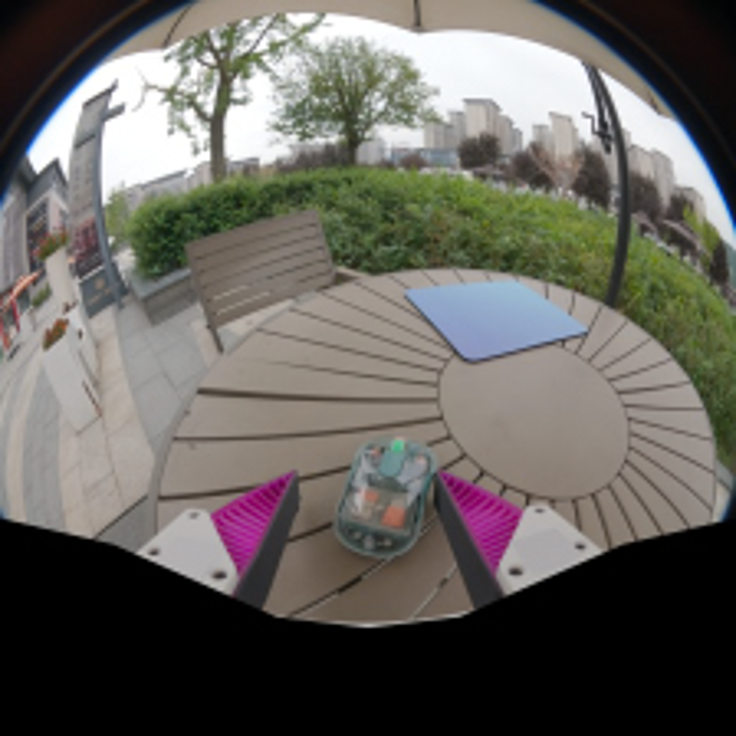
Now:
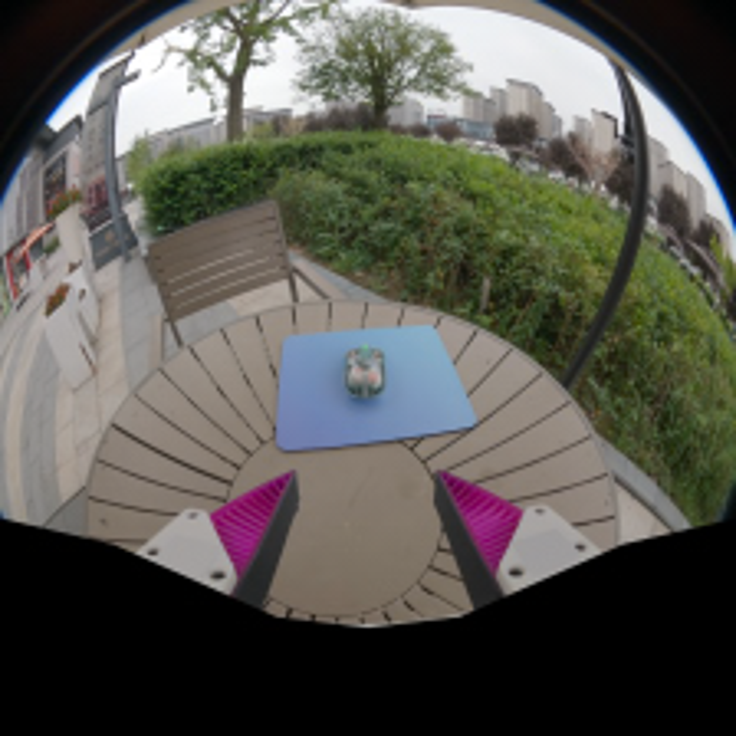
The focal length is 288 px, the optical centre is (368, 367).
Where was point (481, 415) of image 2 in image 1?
[587, 326]
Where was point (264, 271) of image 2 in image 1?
[308, 275]
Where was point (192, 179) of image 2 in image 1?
[186, 218]
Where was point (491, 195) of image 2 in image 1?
[481, 209]
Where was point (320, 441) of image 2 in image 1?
[497, 348]
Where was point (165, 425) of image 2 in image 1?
[298, 369]
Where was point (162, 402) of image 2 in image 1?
[280, 351]
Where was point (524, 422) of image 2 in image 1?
[611, 330]
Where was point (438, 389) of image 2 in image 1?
[550, 313]
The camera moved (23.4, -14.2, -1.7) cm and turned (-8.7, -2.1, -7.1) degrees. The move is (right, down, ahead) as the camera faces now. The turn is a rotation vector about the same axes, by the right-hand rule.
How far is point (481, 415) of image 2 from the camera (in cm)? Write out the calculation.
Same point in image 1: (587, 326)
Lens distortion: too large to triangulate
Depth by eye ~ 36.9 cm
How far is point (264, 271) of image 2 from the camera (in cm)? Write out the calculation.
Same point in image 1: (308, 275)
Lens distortion: too large to triangulate
Depth by eye ~ 89.0 cm
